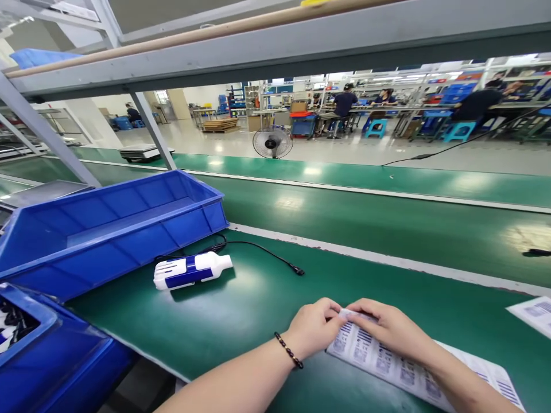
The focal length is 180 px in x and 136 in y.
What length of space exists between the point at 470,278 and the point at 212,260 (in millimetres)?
609

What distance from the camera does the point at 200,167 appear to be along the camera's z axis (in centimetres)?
548.1

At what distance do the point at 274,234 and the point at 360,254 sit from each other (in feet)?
0.820

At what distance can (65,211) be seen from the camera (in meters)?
0.512

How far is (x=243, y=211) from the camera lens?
4.160 feet

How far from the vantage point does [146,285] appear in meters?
0.431

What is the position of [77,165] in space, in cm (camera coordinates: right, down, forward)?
(-77.7, -21.6, 62.1)

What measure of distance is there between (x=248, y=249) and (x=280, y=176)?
4488mm

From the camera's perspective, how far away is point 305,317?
0.314 metres

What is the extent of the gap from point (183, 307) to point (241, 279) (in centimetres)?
15.0

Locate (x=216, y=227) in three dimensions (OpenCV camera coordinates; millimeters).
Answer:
(-195, 91, 568)

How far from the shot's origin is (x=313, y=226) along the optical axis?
1064 millimetres

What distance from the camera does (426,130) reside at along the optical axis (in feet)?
12.826

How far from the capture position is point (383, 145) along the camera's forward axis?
514.0 cm

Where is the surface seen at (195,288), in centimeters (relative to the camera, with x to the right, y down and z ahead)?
(-19.7, 26.8, 41.5)

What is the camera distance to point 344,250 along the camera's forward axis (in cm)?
53.6
